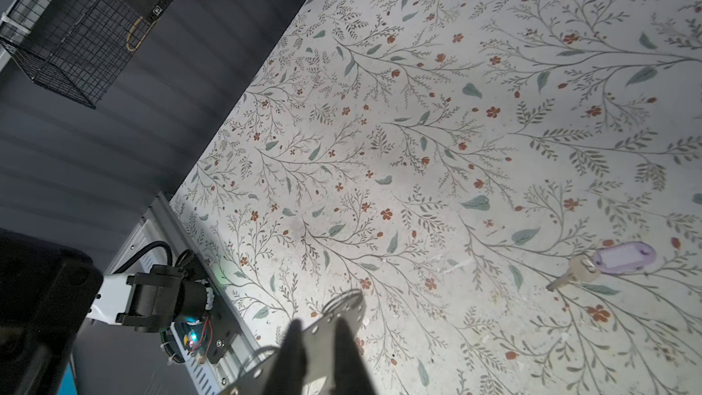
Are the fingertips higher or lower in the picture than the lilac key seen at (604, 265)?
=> In the picture, the fingertips appear lower than the lilac key seen at (604, 265).
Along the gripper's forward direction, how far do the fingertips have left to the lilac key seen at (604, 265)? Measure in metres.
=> 0.184 m more.
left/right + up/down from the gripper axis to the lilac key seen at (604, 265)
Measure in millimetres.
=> The sideways and vertical offset from the gripper's axis to the lilac key seen at (604, 265) is 290 mm to the right and 148 mm down.
